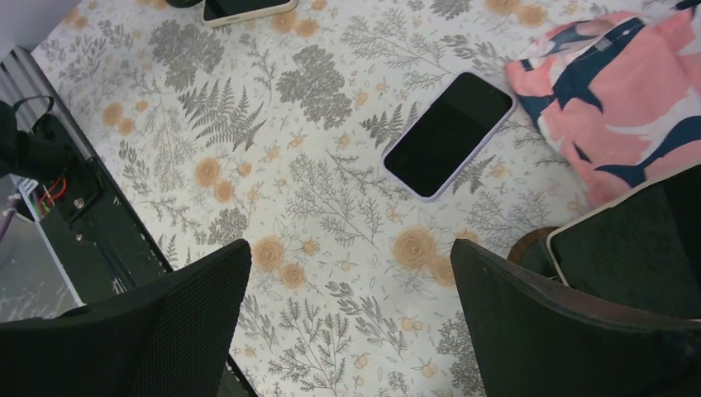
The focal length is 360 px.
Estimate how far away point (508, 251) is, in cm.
35.8
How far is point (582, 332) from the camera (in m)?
0.065
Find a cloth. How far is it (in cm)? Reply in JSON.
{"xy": [604, 78], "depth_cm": 33.7}
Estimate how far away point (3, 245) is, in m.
0.541
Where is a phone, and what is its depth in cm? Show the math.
Position in the image: (436, 146)
Opposite edges: (403, 184), (492, 84)
Size in the image = √((492 − 403)² + (184 − 84)²) = 134 px
True size ≈ 14.8 cm
Distance = focal length × true size ÷ size in the image = 360 × 14.8 ÷ 134 = 39.8 cm
